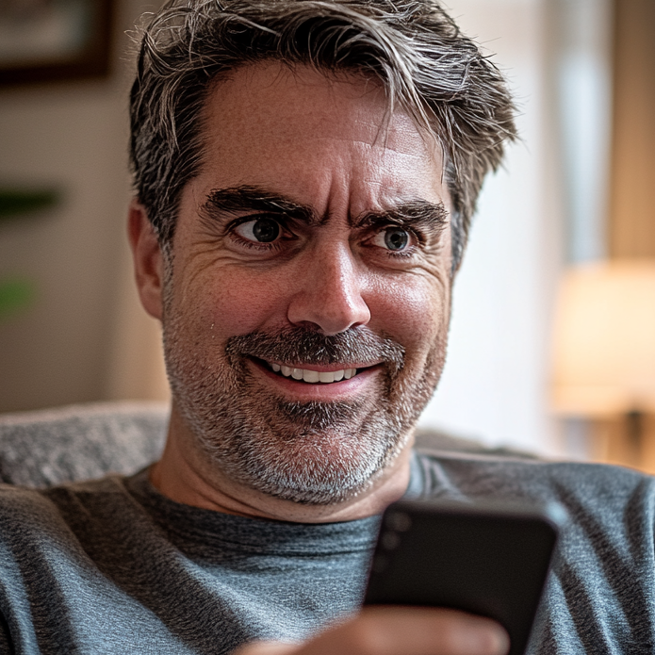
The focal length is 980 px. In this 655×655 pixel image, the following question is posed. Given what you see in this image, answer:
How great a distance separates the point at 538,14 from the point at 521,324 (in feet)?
2.76

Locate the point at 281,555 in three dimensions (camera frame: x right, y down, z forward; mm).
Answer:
(-43, 210, 897)

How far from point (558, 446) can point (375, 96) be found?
1.83 m

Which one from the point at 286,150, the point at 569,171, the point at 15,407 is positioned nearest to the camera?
the point at 286,150

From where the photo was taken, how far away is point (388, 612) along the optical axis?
51cm

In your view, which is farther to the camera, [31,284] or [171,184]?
[31,284]

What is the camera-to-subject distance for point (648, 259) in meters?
2.51

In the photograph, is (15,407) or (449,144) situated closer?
(449,144)

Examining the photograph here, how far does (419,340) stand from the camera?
97cm

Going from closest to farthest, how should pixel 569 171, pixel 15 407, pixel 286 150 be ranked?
pixel 286 150
pixel 569 171
pixel 15 407

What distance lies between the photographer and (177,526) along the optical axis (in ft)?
3.02

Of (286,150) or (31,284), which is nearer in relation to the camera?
(286,150)

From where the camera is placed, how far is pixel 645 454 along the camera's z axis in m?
2.48

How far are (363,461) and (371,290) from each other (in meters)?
0.16

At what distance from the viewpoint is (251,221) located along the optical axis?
0.95 m

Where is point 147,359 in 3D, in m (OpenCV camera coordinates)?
(-0.52, 0.09, 2.85)

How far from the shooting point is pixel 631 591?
2.93ft

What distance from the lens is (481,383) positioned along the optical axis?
2.69 m

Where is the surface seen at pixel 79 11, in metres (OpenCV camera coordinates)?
(-0.75, -0.96, 3.02)

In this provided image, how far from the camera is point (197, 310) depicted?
3.16ft

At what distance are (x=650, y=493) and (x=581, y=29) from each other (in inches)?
77.2

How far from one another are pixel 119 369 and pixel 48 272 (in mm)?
425

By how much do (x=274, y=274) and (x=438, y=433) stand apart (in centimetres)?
50
